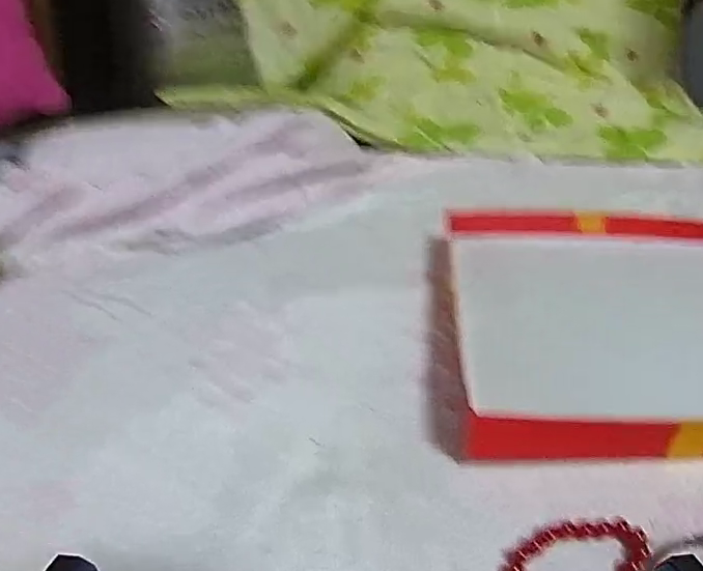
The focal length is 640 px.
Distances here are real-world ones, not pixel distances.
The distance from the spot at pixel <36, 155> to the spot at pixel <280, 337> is 47 cm.
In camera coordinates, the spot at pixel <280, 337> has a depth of 44 cm.
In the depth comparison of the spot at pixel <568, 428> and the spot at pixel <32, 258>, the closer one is the spot at pixel <568, 428>.
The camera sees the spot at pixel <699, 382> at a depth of 36 cm.
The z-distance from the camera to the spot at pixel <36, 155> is 70 cm.
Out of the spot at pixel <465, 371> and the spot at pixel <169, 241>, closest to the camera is the spot at pixel <465, 371>.
